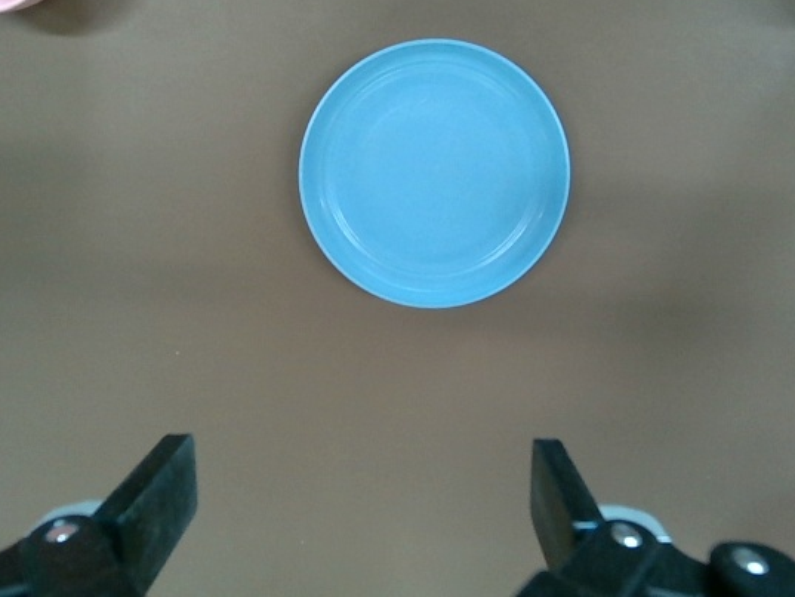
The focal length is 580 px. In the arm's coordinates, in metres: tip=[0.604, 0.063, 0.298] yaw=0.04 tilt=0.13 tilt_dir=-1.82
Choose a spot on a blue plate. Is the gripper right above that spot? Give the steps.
Blue plate: at (434, 174)
Spot straight below the gripper: (402, 228)
Gap right in the picture ≈ 0.025 m
Gap up in the picture ≈ 0.043 m
Picture right, in the arm's axes = (cos(yaw), sin(yaw)) = (cos(0.04), sin(0.04)) = (0.999, 0.040)
Picture up, in the arm's axes = (-sin(yaw), cos(yaw)) = (-0.040, 0.999)
Move = gap right * picture right + gap up * picture up = 0.025 * (0.999, 0.040) + 0.043 * (-0.040, 0.999) = (0.023, 0.044) m
New position = tip + move = (0.604, 0.063) + (0.023, 0.044) = (0.627, 0.107) m
Distance to move = sqrt(0.023^2 + 0.044^2) = 0.050 m
Lined up (within 0.02 m)? 0.050 >= 0.02, so no
